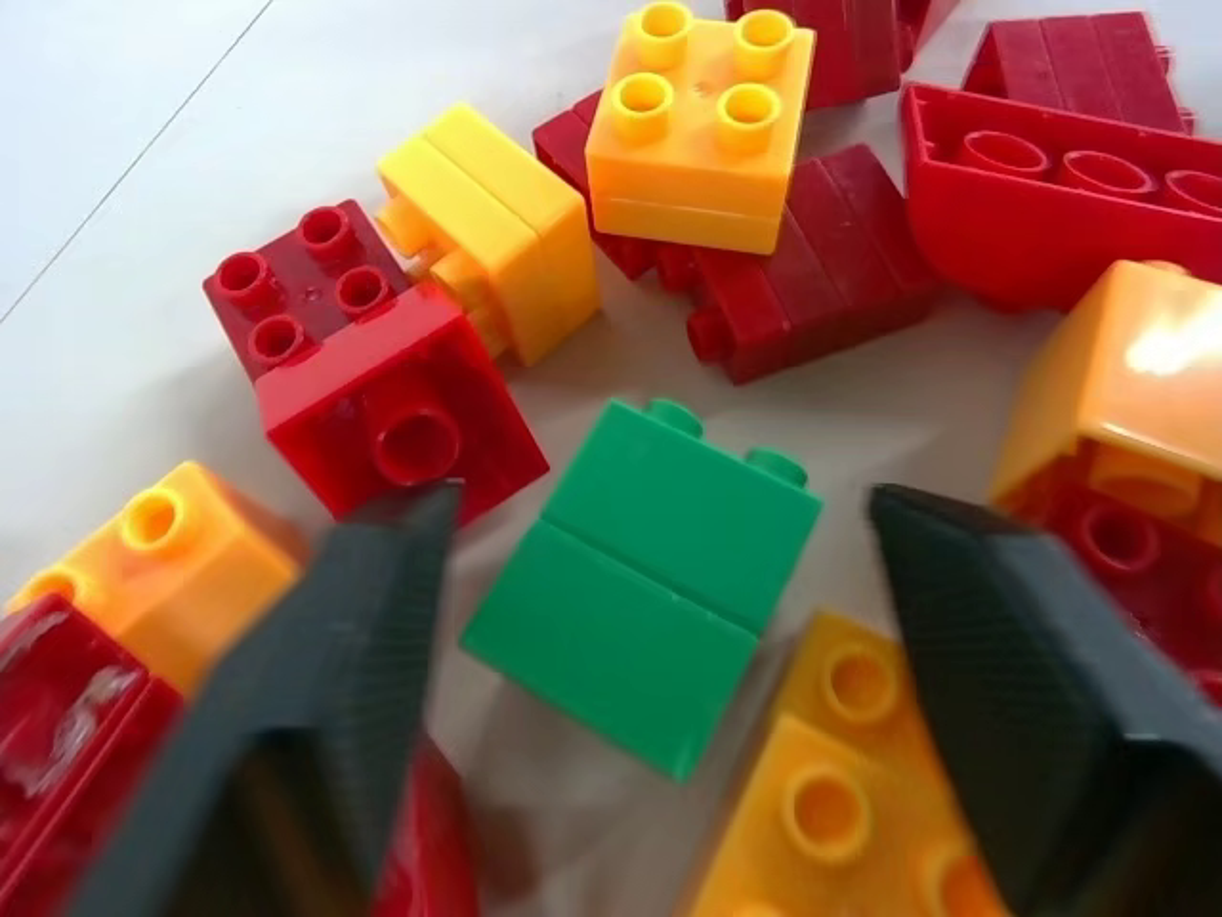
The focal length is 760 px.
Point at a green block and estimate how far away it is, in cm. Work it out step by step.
Location: (646, 556)
Edges: (580, 447), (795, 564)
Size in the image = √((795 − 580)² + (564 − 447)²) = 245 px
Actual size ≈ 3.1 cm
Depth = focal length × actual size ÷ size in the image = 760 × 3.1 ÷ 245 = 9.6 cm
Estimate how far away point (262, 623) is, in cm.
6.6
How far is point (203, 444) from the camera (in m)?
0.129
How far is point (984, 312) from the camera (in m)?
0.123
